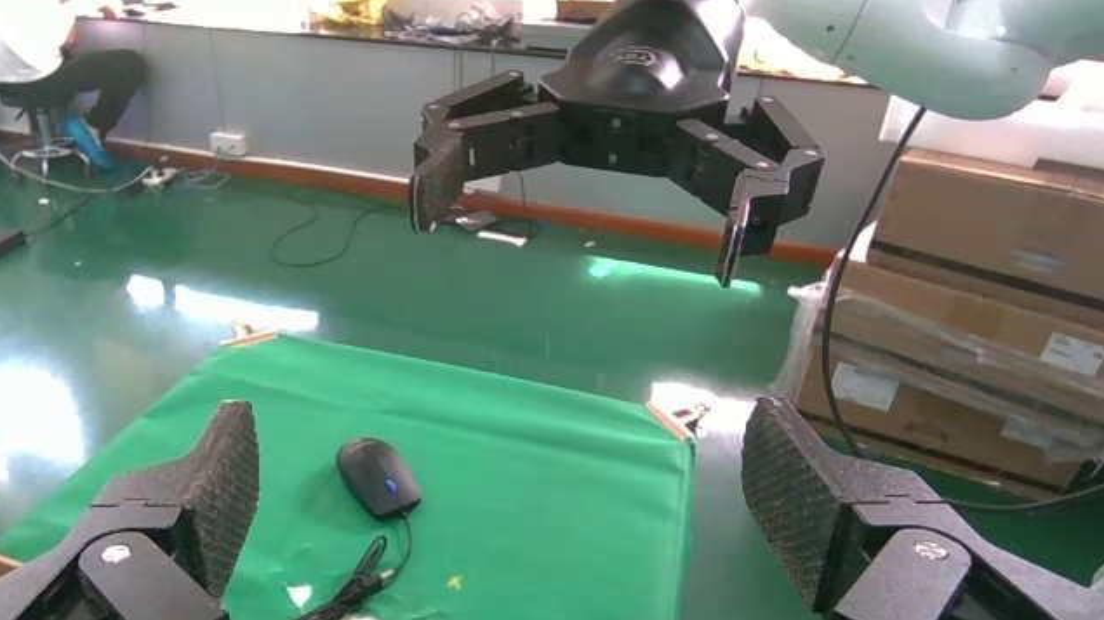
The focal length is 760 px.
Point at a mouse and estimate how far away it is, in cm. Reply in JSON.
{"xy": [378, 474], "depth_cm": 72.4}
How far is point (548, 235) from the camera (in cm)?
315.8
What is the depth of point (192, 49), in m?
3.51
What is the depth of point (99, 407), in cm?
209.5
